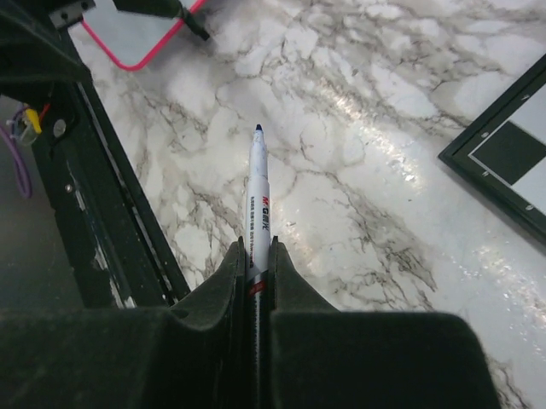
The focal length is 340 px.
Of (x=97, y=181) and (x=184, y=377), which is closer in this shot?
(x=184, y=377)

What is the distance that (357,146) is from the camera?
0.307 m

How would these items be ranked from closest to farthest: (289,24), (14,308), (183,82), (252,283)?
(252,283) < (289,24) < (183,82) < (14,308)

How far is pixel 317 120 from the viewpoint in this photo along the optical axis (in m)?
0.329

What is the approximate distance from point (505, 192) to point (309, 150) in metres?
0.166

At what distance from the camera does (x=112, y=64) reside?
1.596 feet

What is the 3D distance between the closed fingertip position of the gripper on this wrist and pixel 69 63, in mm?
163

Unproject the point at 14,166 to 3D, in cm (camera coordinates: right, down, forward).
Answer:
(-44.2, -6.7, 56.0)

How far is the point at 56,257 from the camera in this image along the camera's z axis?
0.477m

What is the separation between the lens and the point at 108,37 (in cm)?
39.4

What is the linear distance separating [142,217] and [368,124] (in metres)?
0.293

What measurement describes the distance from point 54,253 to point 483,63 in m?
0.565

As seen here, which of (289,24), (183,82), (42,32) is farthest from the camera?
(183,82)

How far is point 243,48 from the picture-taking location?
38.2 cm

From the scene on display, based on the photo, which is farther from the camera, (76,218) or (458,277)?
(76,218)

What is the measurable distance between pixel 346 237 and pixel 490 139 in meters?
0.134

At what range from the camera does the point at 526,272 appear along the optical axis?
0.239 meters

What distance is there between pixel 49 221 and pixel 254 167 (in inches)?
19.04

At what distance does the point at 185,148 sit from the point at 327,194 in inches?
7.37

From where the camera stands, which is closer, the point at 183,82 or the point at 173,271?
the point at 173,271

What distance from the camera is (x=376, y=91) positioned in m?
0.306

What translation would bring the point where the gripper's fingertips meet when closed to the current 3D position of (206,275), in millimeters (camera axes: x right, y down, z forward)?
(-69, 55, 212)

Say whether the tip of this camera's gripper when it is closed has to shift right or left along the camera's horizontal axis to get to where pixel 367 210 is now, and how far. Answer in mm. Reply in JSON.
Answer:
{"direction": "right", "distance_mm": 87}

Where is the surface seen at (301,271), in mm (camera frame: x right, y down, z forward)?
(25, 61, 314)

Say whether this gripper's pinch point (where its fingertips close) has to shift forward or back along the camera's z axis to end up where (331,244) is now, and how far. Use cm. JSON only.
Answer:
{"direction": "forward", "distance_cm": 15.6}

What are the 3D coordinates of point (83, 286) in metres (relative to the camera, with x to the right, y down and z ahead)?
(-0.257, 0.108, 0.444)

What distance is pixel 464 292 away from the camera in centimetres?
25.4
